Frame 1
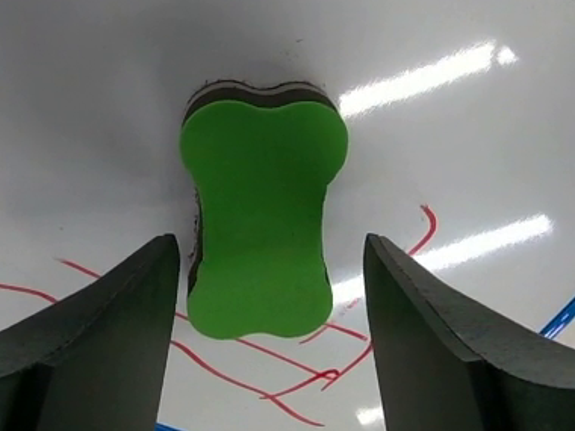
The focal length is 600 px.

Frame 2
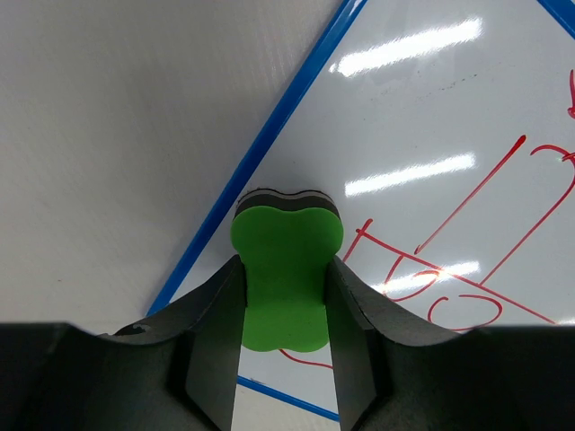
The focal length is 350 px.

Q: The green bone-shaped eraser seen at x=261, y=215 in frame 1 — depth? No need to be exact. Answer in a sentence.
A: The camera is 145 millimetres from the green bone-shaped eraser seen at x=261, y=215 in frame 1.
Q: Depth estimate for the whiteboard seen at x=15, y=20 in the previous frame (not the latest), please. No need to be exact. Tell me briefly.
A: Estimated at 134 millimetres.
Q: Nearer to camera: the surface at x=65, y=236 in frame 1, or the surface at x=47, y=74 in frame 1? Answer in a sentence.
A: The closer one is the surface at x=47, y=74 in frame 1.
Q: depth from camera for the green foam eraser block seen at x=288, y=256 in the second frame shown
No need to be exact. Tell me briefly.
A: Looks like 130 millimetres.
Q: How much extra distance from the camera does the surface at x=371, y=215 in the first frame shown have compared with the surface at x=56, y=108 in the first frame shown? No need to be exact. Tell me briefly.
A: Looks like 23 millimetres.
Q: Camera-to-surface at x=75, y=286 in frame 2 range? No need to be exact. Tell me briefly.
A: 161 millimetres or so.
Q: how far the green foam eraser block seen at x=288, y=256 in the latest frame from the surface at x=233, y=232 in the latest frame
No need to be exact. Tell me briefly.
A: Somewhere around 22 millimetres.
